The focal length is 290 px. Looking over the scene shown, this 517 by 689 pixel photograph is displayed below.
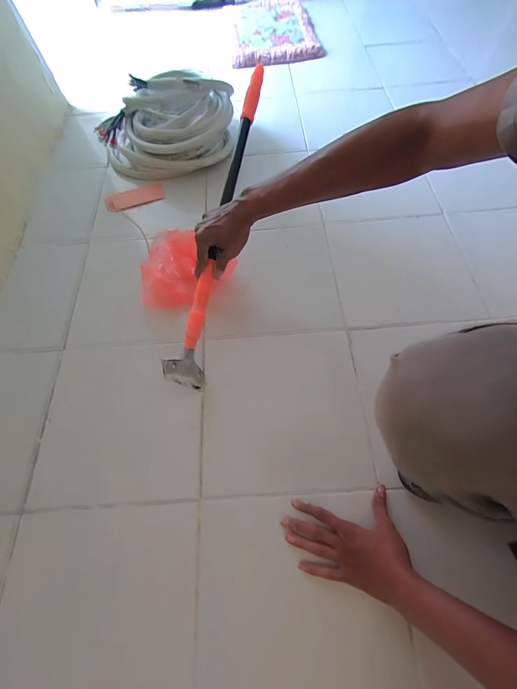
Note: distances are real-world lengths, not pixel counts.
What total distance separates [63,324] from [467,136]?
749 millimetres

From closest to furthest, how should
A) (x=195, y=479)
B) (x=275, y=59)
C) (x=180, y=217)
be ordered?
(x=195, y=479)
(x=180, y=217)
(x=275, y=59)

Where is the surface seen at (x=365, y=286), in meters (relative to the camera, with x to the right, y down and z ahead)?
(0.277, -0.152, 0.759)

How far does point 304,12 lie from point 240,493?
1.696 meters

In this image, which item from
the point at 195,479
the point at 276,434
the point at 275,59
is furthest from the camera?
the point at 275,59

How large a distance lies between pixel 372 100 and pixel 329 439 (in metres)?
1.248

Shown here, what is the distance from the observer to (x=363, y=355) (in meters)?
0.593

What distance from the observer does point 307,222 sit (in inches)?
28.42

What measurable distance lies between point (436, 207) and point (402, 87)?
700 mm

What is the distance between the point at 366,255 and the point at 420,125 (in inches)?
17.05

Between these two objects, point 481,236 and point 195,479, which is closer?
point 195,479

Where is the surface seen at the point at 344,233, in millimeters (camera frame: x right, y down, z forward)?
(215, -279, 735)

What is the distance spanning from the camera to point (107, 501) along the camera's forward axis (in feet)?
1.581

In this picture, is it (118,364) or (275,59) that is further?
(275,59)

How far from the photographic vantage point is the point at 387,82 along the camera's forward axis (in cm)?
104.9

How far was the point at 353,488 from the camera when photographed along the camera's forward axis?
19.32 inches

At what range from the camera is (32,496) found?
0.495 metres

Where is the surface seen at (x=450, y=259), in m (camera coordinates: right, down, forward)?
(0.484, -0.215, 0.737)

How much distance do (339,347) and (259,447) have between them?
257mm

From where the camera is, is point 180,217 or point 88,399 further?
point 180,217

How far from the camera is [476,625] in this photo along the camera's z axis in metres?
0.294

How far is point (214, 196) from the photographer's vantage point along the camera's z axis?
933 millimetres

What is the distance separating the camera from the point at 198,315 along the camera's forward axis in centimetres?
52.7
